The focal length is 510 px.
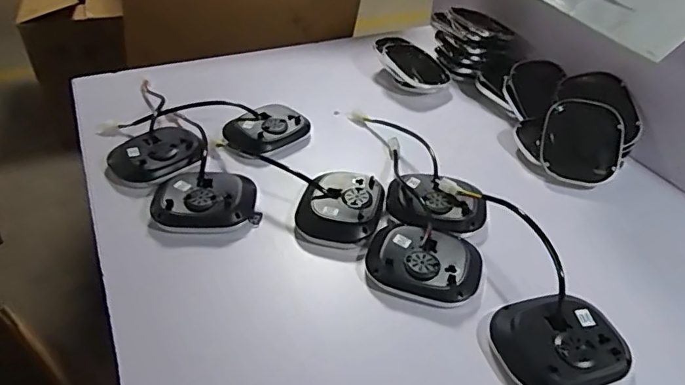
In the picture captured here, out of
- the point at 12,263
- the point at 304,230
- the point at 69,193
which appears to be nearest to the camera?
the point at 304,230

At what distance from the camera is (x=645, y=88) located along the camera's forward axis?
2.543 ft

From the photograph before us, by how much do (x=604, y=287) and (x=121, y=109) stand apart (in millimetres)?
839

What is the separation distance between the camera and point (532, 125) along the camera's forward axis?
853 mm

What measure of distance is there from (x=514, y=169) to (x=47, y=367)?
31.83 inches

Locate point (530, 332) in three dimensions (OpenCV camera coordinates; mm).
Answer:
(204, 152, 555)

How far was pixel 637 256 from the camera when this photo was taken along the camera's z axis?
731 mm

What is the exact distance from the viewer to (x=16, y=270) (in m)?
1.511

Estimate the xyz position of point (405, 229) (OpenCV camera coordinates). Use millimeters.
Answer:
(81, 48, 662)

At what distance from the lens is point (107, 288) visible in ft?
2.005

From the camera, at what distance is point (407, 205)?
0.706 metres

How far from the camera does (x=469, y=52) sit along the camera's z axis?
100.9cm

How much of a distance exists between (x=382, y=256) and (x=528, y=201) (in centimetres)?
30.1

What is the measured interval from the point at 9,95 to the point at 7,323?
1.451 meters

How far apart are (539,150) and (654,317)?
0.292 m

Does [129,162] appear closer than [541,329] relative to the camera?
No

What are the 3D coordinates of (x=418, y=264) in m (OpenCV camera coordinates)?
(0.092, 0.087, 0.620)

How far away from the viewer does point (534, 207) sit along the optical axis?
0.793 metres

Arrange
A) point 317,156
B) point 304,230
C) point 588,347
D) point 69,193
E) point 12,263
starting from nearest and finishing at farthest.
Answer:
point 588,347
point 304,230
point 317,156
point 12,263
point 69,193

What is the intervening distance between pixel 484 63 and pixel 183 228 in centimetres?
65.7

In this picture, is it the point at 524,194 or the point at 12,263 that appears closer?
the point at 524,194

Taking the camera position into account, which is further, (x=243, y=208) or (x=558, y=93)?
(x=558, y=93)

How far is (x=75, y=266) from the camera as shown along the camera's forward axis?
149.8 cm
